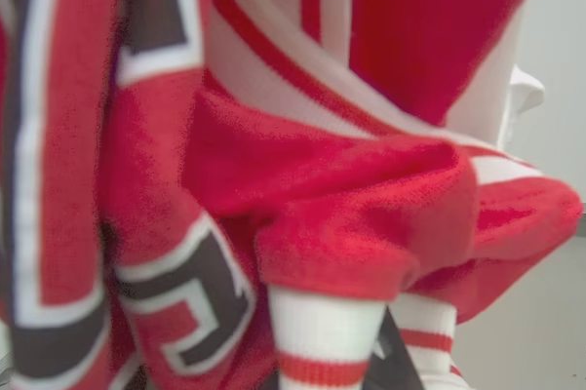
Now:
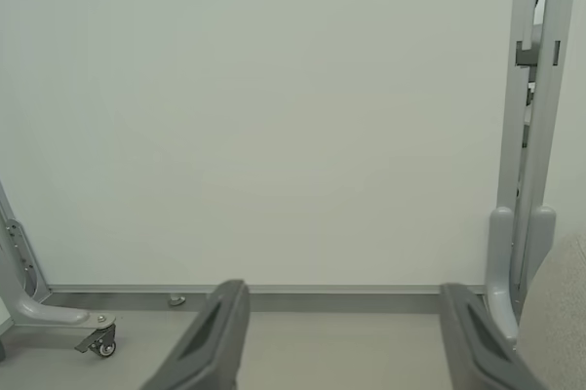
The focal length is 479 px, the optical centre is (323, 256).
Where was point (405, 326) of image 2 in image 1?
[566, 250]
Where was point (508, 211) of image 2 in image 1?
out of view
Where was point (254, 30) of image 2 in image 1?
out of view
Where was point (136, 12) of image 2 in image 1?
out of view
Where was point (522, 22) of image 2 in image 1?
out of view
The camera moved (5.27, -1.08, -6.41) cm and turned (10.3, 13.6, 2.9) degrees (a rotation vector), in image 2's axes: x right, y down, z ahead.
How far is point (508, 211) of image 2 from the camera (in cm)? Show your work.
Same point in image 1: out of view, so can't triangulate
Depth by eye ≈ 80.3 cm
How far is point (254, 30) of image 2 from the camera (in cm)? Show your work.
Same point in image 1: out of view, so can't triangulate
Depth by eye ≈ 74.0 cm
